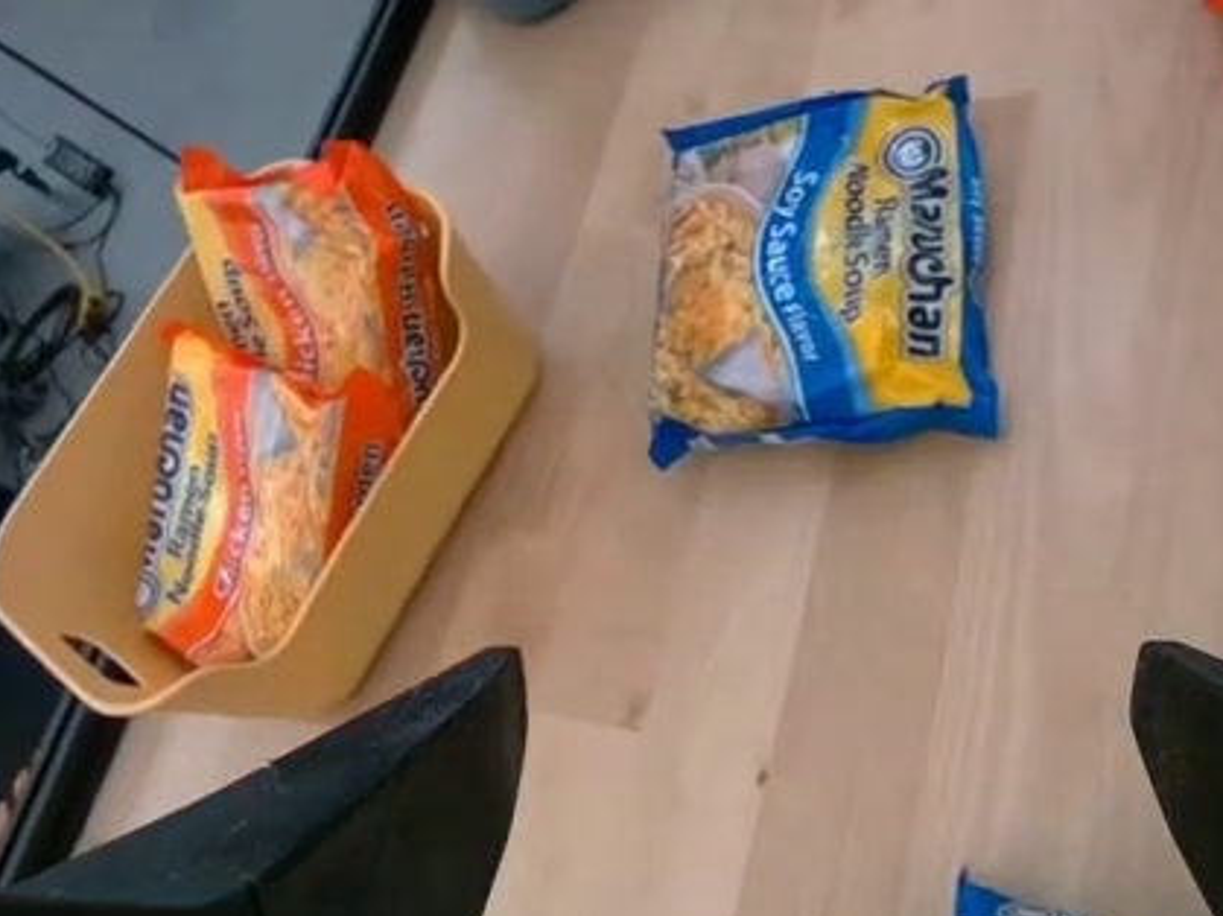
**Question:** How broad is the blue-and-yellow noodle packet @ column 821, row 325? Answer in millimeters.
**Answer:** 108 millimeters

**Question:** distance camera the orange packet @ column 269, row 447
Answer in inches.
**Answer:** 13.0 inches

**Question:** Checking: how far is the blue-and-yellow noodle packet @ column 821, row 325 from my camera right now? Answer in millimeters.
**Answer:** 302 millimeters

